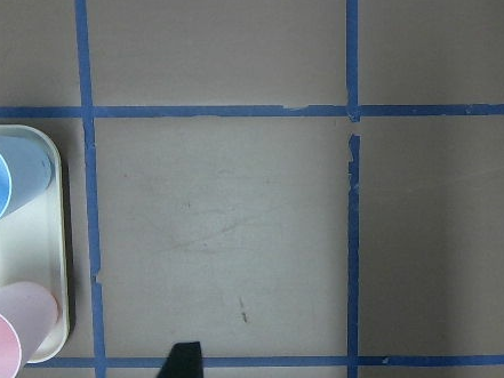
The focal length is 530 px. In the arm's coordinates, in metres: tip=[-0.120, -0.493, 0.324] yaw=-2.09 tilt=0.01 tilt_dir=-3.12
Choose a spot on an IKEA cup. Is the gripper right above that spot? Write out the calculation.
IKEA cup: pixel (1, 327)
Where the gripper would land: (332, 181)
Gap right in the picture ≈ -0.284 m
Gap up in the picture ≈ -0.114 m
Picture right, in the arm's axes = (cos(yaw), sin(yaw)) = (cos(-2.09), sin(-2.09)) = (-0.496, -0.868)
Picture up, in the arm's axes = (-sin(yaw), cos(yaw)) = (0.868, -0.496)
Move = gap right × picture right + gap up × picture up = -0.284 × (-0.496, -0.868) + (-0.114) × (0.868, -0.496) = (0.042, 0.303) m
Target = tip + move = (-0.120, -0.493) + (0.042, 0.303) = (-0.078, -0.190) m
Distance to move = √(0.042² + 0.303²) = 0.306 m
Lined up (within 0.02 m)? 0.306 ≥ 0.02, so no
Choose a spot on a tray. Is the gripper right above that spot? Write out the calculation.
Tray: pixel (22, 247)
Where the gripper would land: (332, 181)
Gap right in the picture ≈ -0.288 m
Gap up in the picture ≈ -0.058 m
Picture right, in the arm's axes = (cos(yaw), sin(yaw)) = (cos(-2.09), sin(-2.09)) = (-0.496, -0.868)
Picture up, in the arm's axes = (-sin(yaw), cos(yaw)) = (0.868, -0.496)
Move = gap right × picture right + gap up × picture up = -0.288 × (-0.496, -0.868) + (-0.058) × (0.868, -0.496) = (0.093, 0.279) m
Target = tip + move = (-0.120, -0.493) + (0.093, 0.279) = (-0.027, -0.214) m
Distance to move = √(0.093² + 0.279²) = 0.294 m
Lined up (within 0.02 m)? 0.294 ≥ 0.02, so no
